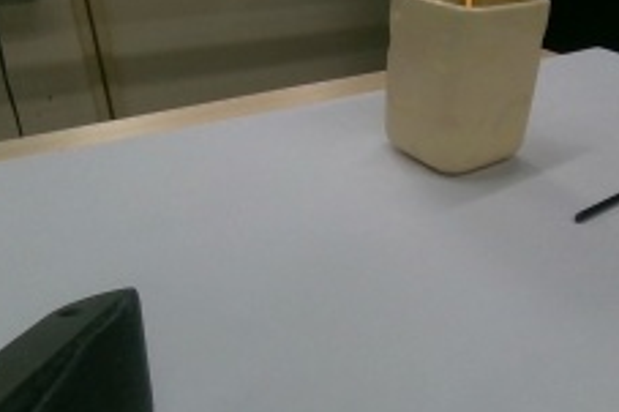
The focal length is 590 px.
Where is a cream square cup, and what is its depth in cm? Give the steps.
Position in the image: (462, 50)
Opposite edges: (454, 174), (470, 8)
Span in the image = √((470 - 454)² + (174 - 8)²) = 167 px
Physical span ≈ 10.5 cm
Depth = focal length × physical span / span in the image = 590 × 10.5 / 167 = 37.1 cm
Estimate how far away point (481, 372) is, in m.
0.255
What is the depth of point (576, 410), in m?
0.240
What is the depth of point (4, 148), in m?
0.463
